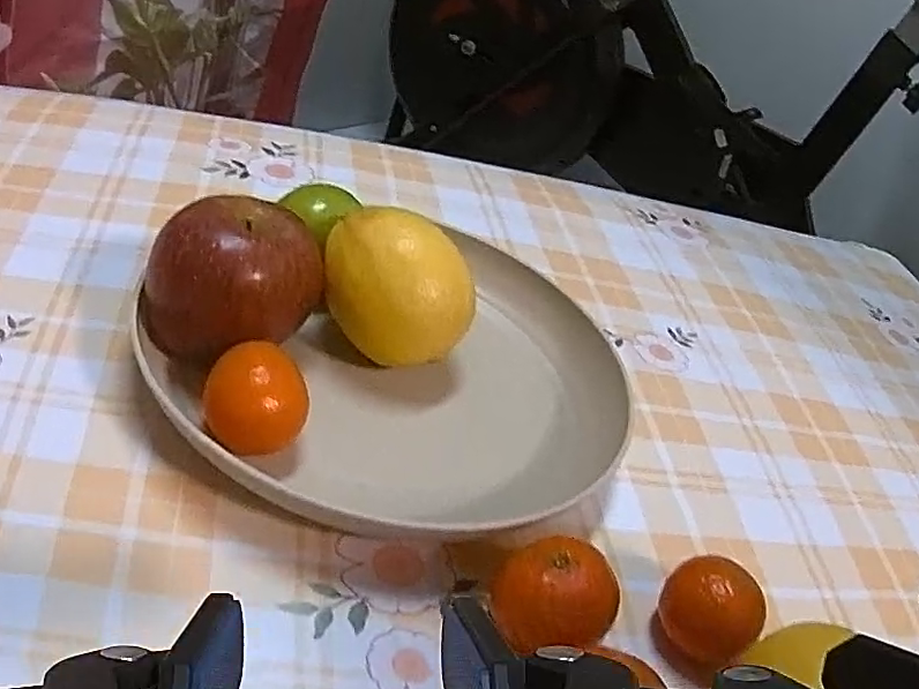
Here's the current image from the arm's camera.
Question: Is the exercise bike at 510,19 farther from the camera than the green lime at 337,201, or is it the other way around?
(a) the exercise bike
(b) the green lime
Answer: (a) the exercise bike

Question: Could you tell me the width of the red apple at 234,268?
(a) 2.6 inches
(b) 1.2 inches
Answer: (a) 2.6 inches

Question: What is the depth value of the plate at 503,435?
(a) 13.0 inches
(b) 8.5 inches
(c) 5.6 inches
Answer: (a) 13.0 inches

